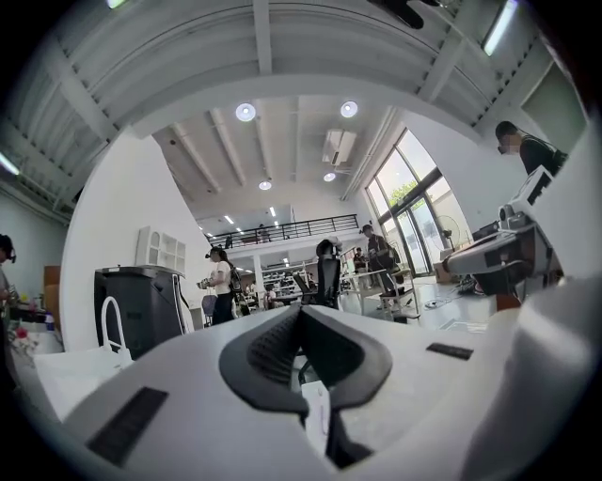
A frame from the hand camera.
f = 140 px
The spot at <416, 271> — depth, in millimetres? Around 4198 millimetres
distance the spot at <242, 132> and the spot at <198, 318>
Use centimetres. Around 590 centimetres
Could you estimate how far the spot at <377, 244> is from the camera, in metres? Around 2.41 metres
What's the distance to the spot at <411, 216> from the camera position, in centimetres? Around 419 centimetres
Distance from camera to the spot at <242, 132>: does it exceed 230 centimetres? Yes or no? Yes
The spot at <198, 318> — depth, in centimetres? Around 209 centimetres
